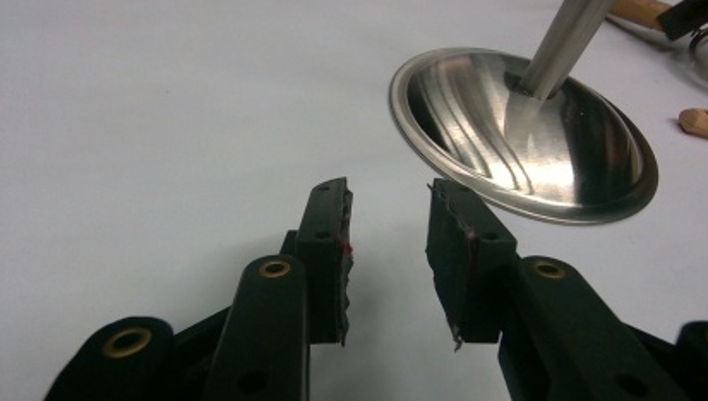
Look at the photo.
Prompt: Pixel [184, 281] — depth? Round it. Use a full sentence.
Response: The camera is separated from pixel [184, 281] by 0.12m.

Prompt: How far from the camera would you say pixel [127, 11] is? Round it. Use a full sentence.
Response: Pixel [127, 11] lies at roughly 0.23m from the camera.

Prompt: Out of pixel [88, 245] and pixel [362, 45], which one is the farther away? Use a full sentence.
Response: Of the pair pixel [88, 245] and pixel [362, 45], the one farther out is pixel [362, 45].

